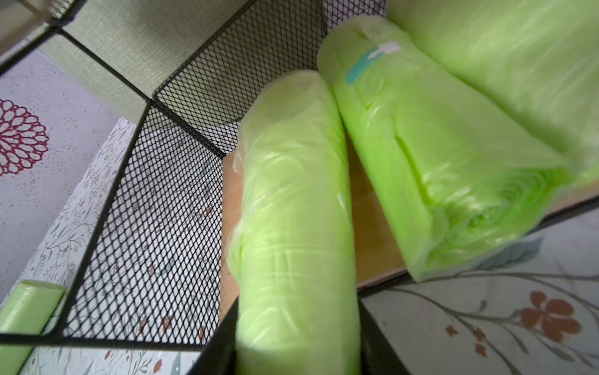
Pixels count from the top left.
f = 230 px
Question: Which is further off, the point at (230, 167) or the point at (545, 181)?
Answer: The point at (230, 167)

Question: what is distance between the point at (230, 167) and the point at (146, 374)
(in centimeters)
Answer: 17.0 centimeters

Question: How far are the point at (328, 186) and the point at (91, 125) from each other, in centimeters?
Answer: 86.9 centimeters

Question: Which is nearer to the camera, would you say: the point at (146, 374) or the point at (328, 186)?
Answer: The point at (328, 186)

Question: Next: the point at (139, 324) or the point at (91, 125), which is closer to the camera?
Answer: The point at (139, 324)

